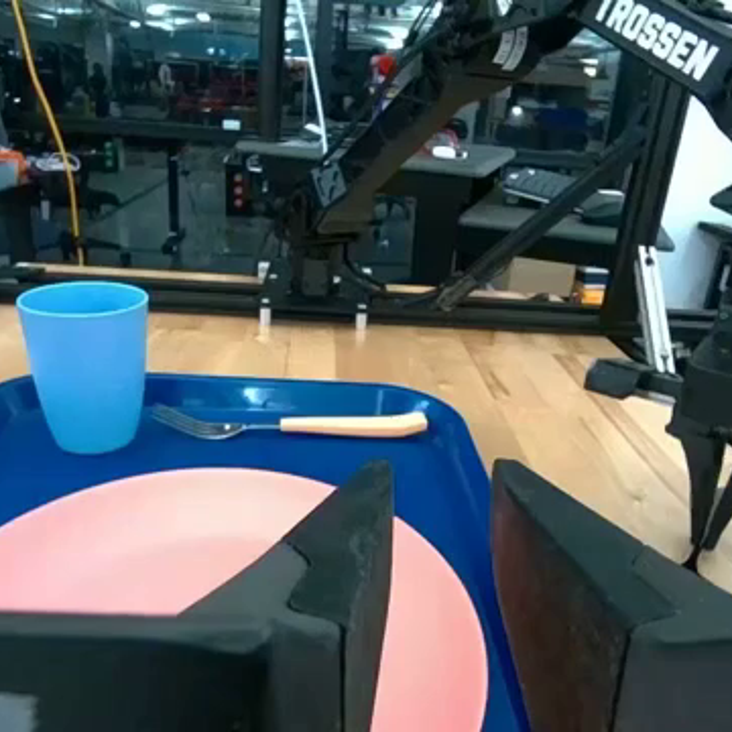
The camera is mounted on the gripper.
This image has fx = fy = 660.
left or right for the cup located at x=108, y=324 Left for the cup located at x=108, y=324.
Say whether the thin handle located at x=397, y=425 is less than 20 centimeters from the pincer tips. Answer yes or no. no
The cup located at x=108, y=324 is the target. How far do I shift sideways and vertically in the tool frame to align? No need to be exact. Move the gripper 18 centimeters left and 6 centimeters down.
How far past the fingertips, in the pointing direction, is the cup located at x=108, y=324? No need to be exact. The cup located at x=108, y=324: 30 centimeters.
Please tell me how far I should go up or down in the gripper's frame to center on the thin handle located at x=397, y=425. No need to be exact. Shift 16 centimeters down.
